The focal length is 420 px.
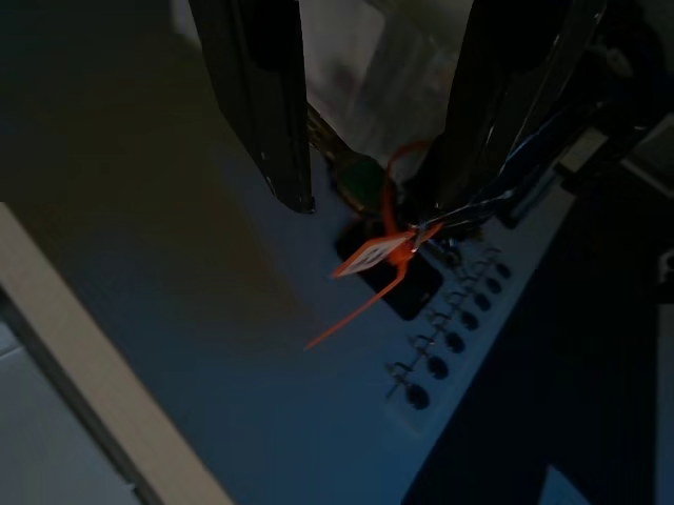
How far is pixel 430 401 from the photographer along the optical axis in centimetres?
38.3

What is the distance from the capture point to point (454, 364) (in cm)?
41.9

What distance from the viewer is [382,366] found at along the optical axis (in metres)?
0.373

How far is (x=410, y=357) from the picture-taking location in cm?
39.5

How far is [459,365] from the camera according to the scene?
1.382 ft

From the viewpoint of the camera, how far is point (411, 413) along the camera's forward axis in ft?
1.202

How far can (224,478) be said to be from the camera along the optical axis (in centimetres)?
27.4
